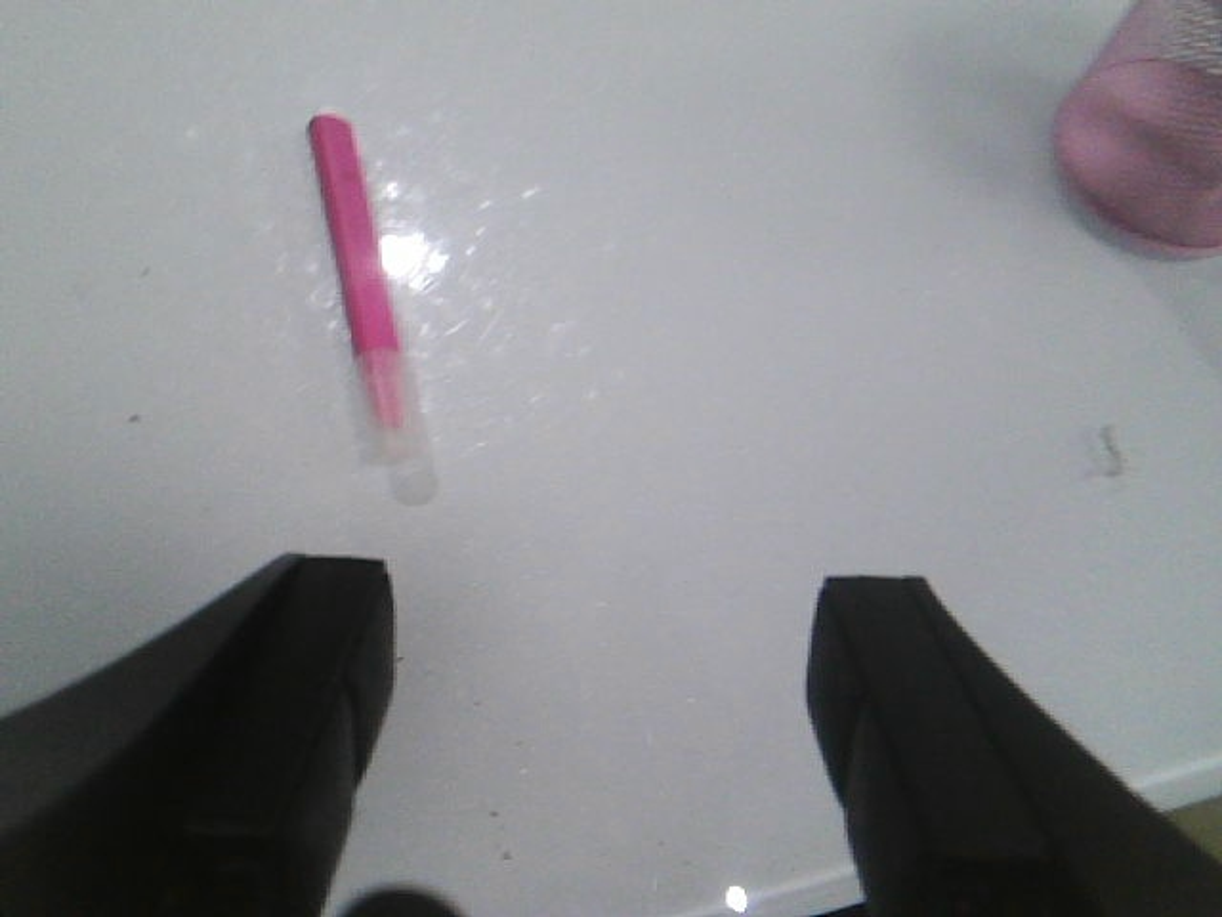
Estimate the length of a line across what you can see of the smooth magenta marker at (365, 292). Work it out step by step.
Actual size ≈ 11.6 cm
Edges: (328, 115), (394, 431)
Size in the image = sqrt((394 - 328)^2 + (431 - 115)^2) = 323 px
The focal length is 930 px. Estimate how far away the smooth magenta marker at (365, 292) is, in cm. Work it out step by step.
Depth = focal length * actual size / size in the image = 930 * 11.6 / 323 = 33.4 cm
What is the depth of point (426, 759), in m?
0.276
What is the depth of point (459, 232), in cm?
33.3
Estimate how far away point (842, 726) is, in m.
0.096
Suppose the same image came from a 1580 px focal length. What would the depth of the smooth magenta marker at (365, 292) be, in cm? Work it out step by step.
Depth = focal length * actual size / size in the image = 1580 * 11.6 / 323 = 56.7 cm
